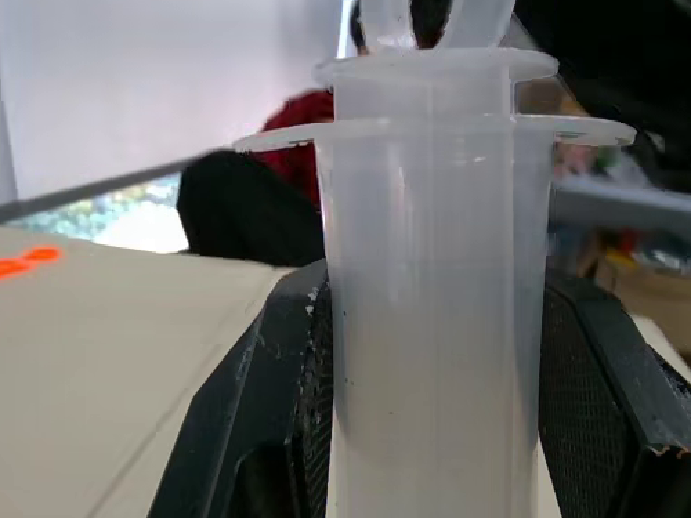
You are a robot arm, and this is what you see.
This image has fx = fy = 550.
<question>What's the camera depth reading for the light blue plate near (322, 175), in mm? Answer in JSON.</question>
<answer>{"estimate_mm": null}</answer>
<question>Work out how far the spot at (433, 167) is from the camera's viewpoint. (in mm) Answer in JSON.</question>
<answer>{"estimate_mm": 75}</answer>
